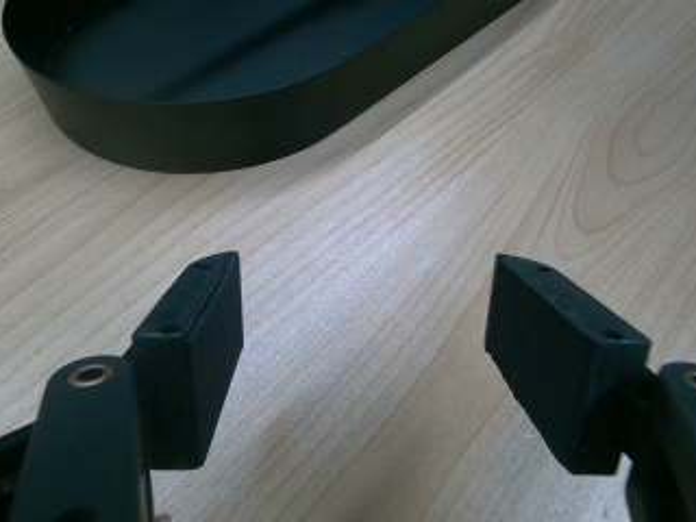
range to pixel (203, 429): 7.7 cm
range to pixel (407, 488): 11.5 cm
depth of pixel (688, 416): 5.8 cm
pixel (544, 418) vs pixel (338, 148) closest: pixel (544, 418)
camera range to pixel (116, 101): 14.9 cm
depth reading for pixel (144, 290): 14.3 cm
